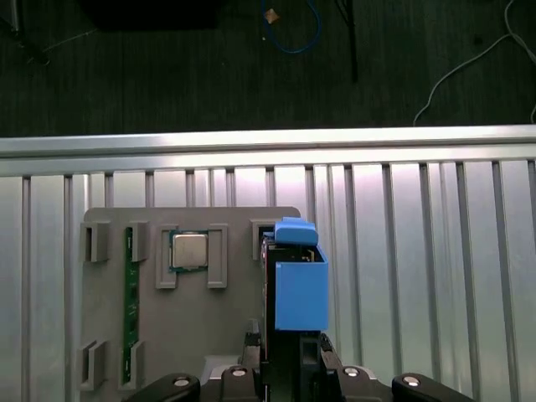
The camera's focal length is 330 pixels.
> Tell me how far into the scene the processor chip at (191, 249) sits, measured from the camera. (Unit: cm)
30.5 centimeters.
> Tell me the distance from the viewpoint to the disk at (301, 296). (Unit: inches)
5.0 inches.
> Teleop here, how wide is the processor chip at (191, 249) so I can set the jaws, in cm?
3.2 centimeters.
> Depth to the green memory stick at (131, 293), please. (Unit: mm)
293 millimeters.
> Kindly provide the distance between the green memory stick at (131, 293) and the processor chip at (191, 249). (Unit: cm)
6.5 centimeters.
